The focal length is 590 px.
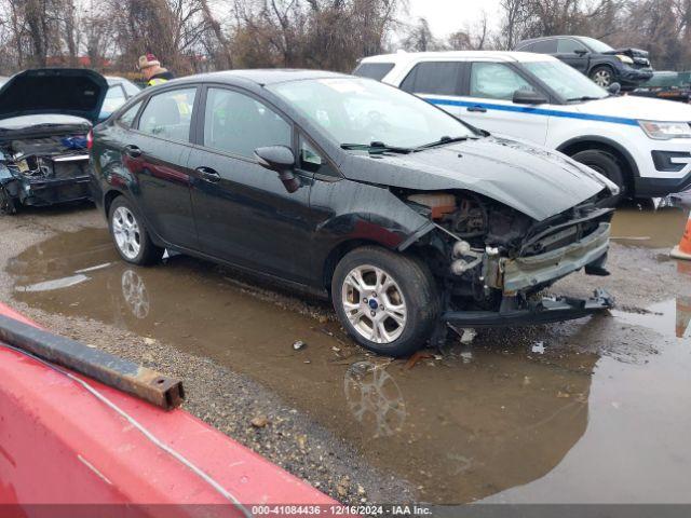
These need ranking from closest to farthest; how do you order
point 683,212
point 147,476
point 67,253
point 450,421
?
point 147,476 < point 450,421 < point 67,253 < point 683,212

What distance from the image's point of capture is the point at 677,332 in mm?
4094

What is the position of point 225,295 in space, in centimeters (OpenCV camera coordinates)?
(-101, 30, 496)

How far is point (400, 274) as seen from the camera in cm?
355

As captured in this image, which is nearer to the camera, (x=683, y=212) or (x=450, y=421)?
(x=450, y=421)

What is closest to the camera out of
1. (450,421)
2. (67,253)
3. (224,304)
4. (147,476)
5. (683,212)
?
(147,476)

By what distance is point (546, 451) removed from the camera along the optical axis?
2896 millimetres

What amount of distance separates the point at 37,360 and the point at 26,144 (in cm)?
647

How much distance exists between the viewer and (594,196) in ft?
13.2

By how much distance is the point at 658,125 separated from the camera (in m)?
6.82

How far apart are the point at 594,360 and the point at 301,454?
1.98 m

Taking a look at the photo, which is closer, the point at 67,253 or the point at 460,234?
the point at 460,234

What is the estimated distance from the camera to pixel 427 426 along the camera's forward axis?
3.12 meters

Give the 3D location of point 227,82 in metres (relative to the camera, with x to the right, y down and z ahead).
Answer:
(-0.91, -1.37, 4.59)

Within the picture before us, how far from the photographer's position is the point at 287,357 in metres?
3.88

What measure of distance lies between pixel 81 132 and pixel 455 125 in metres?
5.55

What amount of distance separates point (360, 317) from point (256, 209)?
110 cm

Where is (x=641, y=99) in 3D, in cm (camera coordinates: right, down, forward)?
(383, -206, 766)

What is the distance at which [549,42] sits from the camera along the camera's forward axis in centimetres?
1521

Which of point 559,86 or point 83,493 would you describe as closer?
point 83,493

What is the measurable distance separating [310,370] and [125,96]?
9002 millimetres

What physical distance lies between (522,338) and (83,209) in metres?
6.47

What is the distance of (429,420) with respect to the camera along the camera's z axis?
10.4 ft
